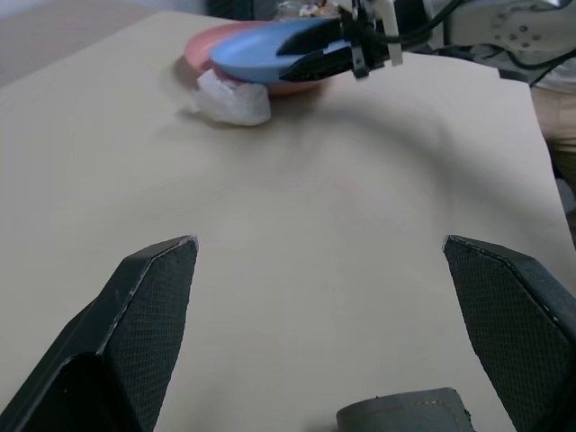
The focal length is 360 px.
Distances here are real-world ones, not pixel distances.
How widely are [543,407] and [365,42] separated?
31.9cm

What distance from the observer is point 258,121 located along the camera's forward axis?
1.181ft

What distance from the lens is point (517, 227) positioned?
281mm

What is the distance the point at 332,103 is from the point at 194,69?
187mm

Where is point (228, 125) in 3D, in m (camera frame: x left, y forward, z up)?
(0.063, 0.365, 0.097)

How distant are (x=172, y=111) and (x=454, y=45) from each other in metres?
0.28

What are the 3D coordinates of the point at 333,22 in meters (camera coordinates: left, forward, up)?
(-0.045, 0.361, 0.203)

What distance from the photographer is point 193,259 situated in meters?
0.10

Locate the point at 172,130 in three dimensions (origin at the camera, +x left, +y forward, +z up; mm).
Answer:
(118, 356, 90)

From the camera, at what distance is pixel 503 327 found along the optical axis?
2.90 inches

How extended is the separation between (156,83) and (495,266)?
43.9 centimetres

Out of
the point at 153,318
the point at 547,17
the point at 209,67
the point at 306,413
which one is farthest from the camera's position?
the point at 209,67

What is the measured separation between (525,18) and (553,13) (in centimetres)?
1.8

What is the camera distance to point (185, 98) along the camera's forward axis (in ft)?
1.31

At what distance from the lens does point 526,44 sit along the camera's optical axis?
11.39 inches

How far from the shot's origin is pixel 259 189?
0.30 m

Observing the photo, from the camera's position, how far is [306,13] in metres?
1.19

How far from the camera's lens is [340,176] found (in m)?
0.31

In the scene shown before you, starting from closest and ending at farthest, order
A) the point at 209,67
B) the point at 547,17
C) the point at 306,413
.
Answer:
1. the point at 306,413
2. the point at 547,17
3. the point at 209,67

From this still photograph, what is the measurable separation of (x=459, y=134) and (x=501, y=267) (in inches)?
13.68

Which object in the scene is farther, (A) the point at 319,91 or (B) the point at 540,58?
(A) the point at 319,91

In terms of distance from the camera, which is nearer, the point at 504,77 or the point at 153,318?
the point at 153,318

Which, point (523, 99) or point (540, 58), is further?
point (523, 99)
